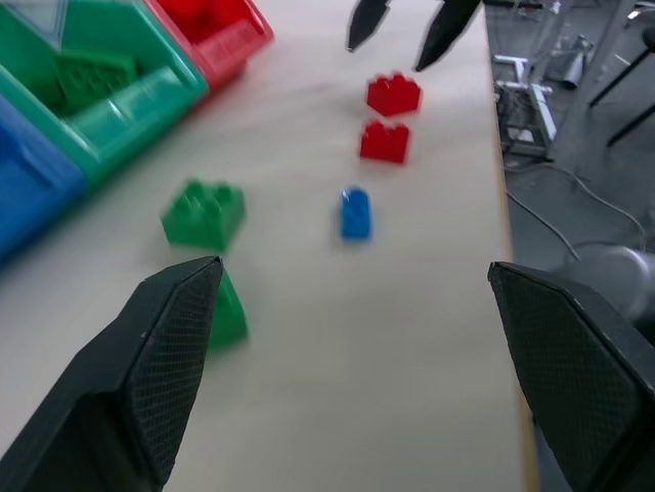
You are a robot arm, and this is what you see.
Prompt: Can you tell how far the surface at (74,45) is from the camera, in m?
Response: It's about 0.271 meters away.

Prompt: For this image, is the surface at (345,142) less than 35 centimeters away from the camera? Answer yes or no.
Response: Yes.

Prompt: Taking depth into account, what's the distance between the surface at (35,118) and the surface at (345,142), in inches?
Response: I'd say 6.8 inches.

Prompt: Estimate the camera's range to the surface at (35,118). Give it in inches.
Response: Roughly 7.3 inches.

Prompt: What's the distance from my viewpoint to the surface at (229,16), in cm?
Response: 33.6 centimeters, roughly.

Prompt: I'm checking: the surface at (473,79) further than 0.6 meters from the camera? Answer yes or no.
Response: No.

